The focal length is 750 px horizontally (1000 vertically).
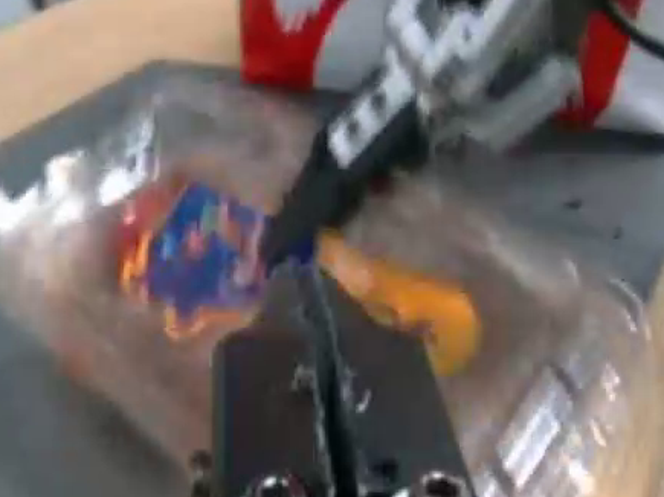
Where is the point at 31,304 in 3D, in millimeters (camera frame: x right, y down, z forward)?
(-123, 17, 291)

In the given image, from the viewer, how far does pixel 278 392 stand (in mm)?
107

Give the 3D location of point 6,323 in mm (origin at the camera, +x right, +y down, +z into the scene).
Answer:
(-140, 24, 303)

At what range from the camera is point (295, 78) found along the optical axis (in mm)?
507

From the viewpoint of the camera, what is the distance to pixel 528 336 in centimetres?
25.6

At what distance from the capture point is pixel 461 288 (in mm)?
268

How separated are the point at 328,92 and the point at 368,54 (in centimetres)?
4.4

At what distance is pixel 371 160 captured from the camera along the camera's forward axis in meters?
0.248

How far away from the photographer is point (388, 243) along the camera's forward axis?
0.887ft

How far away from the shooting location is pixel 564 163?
15.63 inches

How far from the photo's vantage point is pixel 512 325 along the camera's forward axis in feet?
0.847

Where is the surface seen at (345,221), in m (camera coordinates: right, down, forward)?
(0.004, -0.007, 0.267)

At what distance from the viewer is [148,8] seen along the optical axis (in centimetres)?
74.9

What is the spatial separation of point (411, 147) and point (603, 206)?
0.500ft
